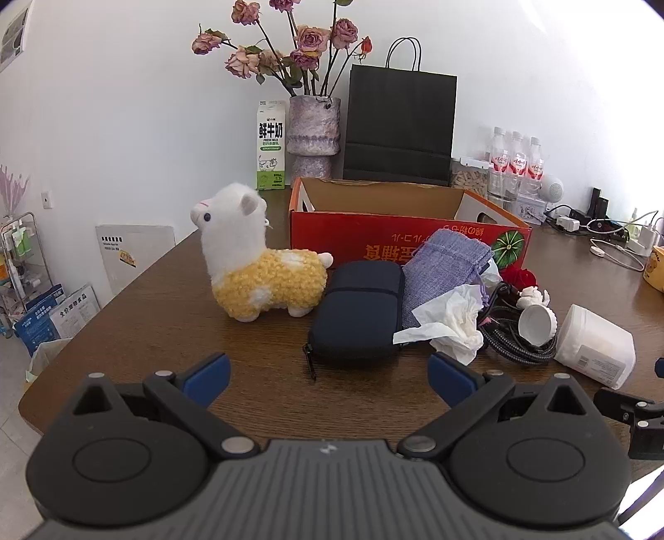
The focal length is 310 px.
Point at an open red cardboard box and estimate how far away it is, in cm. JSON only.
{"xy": [408, 244], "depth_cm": 36.3}
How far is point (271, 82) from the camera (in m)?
0.72
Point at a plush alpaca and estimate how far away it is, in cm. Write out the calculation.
Pixel: (259, 270)
Opposite edges: (191, 210), (310, 311)
Apparent size = sqrt((310 - 191)^2 + (311 - 210)^2) = 156 px
True size ≈ 13.7 cm
Depth = focal length * true size / apparent size = 310 * 13.7 / 156 = 27.2 cm
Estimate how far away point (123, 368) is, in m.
0.21
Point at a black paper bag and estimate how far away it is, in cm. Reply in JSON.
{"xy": [398, 123], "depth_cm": 64.4}
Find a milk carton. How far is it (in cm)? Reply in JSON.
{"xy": [270, 146], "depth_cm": 71.3}
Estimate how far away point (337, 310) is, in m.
0.25
